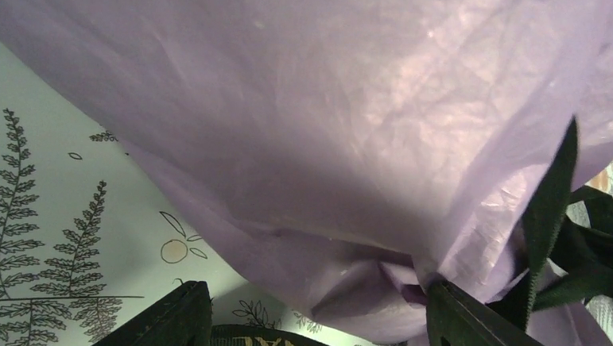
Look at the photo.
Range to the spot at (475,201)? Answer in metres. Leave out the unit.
0.102
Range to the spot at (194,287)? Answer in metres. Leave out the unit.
0.087
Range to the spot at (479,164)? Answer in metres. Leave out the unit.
0.098
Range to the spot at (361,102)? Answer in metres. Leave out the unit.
0.095
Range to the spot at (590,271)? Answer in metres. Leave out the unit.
0.145
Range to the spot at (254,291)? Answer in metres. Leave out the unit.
0.130
